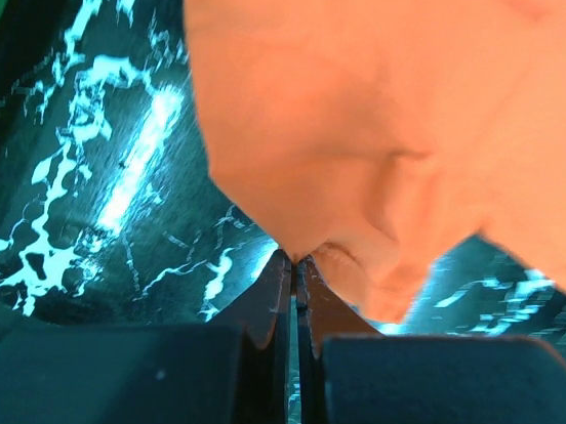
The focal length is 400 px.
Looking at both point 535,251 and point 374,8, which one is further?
point 535,251

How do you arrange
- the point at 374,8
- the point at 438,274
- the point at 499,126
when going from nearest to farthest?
the point at 374,8
the point at 499,126
the point at 438,274

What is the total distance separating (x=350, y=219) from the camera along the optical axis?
225 millimetres

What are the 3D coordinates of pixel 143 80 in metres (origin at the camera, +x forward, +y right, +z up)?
(0.219, -0.076, 0.071)

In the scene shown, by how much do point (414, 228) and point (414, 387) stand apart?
8.32 inches

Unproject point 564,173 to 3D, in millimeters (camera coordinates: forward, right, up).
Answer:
(244, 179, 24)

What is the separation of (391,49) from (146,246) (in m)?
0.181

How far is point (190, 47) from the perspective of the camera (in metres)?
0.211

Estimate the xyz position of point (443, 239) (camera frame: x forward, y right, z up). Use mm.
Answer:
(241, 99, -17)

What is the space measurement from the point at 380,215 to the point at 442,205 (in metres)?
0.042

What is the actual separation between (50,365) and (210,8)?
0.680ft

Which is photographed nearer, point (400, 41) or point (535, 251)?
point (400, 41)

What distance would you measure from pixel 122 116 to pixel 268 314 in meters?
0.176

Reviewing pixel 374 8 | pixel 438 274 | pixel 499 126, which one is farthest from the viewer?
pixel 438 274

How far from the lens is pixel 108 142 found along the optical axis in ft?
0.735

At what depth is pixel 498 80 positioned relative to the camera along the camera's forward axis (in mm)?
232

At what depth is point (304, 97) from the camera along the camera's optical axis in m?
0.221

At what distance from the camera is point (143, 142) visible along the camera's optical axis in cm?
22.6

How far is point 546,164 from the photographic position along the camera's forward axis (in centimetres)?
24.2

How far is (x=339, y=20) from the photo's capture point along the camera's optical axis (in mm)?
214

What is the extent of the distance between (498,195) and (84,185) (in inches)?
9.73

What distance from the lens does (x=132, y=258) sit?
239mm

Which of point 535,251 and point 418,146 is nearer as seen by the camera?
point 418,146
